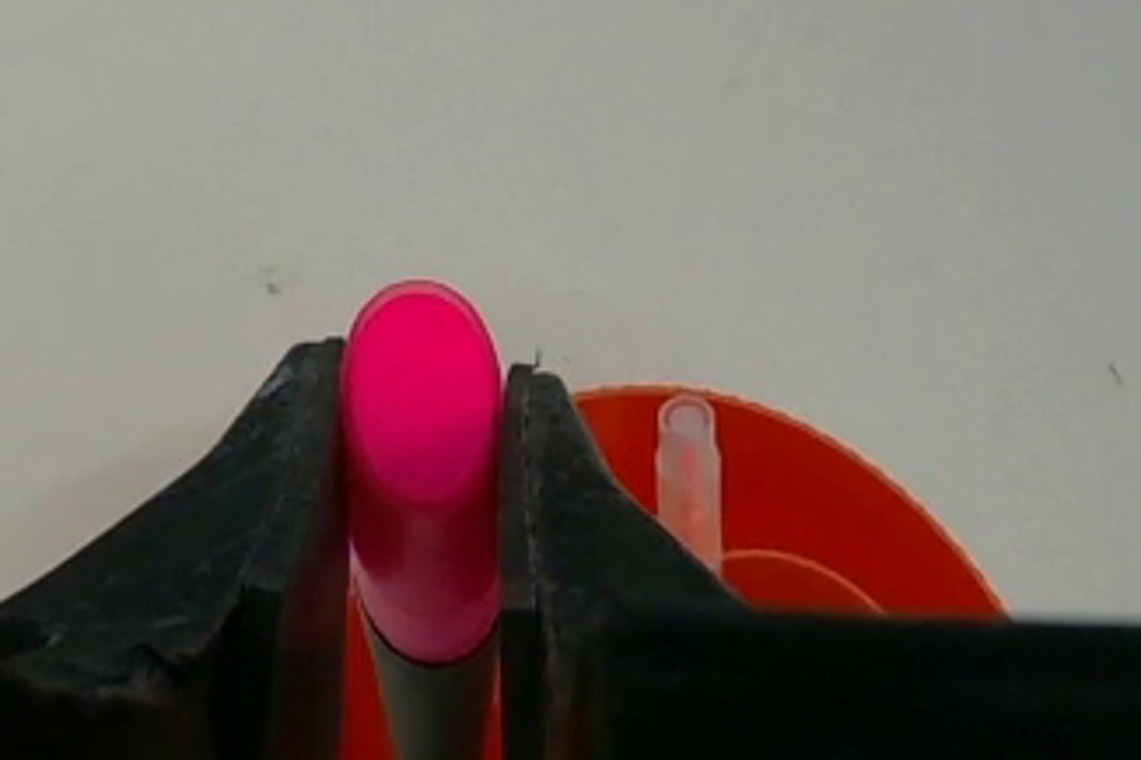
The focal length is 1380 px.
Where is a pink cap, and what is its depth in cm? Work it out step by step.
Location: (421, 390)
Opposite edges: (417, 659), (423, 281)
Span in the image = sqrt((423 - 417)^2 + (659 - 281)^2) = 378 px
True span ≈ 3.6 cm
Depth = focal length * true span / span in the image = 1380 * 3.6 / 378 = 13.1 cm
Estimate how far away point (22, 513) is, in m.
0.326
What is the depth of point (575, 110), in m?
0.444
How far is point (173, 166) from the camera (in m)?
0.390
